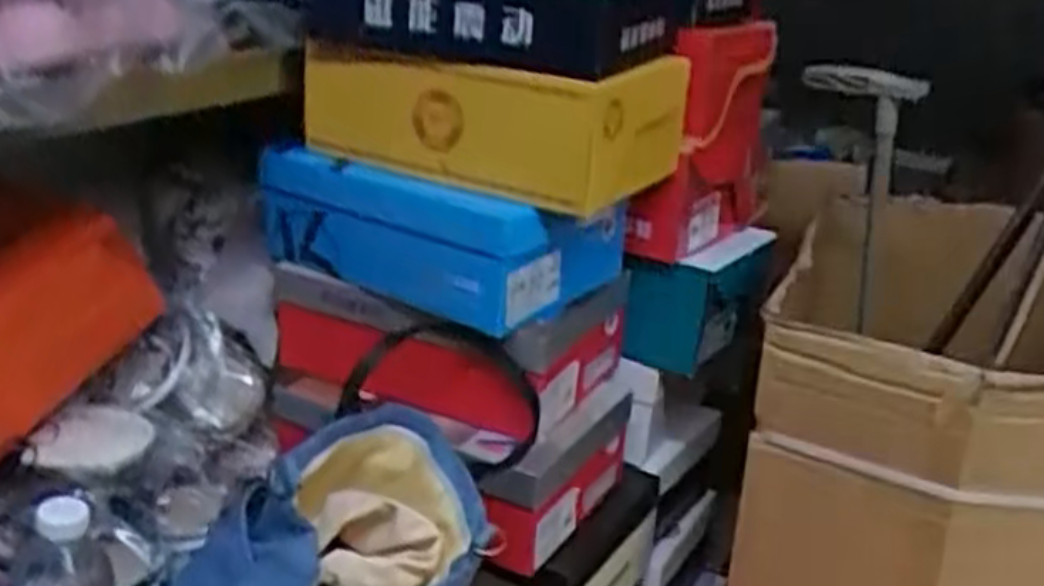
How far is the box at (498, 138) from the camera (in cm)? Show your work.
Edges: (304, 123), (682, 138)
Real size ≈ 36.5 cm
Size in the image = √((682 − 304)² + (138 − 123)²) = 378 px
Focal length ≈ 1050 px
Distance from the camera = focal length × real size ÷ size in the image = 1050 × 36.5 ÷ 378 = 101.4 cm
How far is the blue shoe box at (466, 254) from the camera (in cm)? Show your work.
Edges: (262, 208), (620, 272)
Real size ≈ 37.5 cm
Size in the image = √((620 − 262)² + (272 − 208)²) = 364 px
Distance from the camera = focal length × real size ÷ size in the image = 1050 × 37.5 ÷ 364 = 108.2 cm
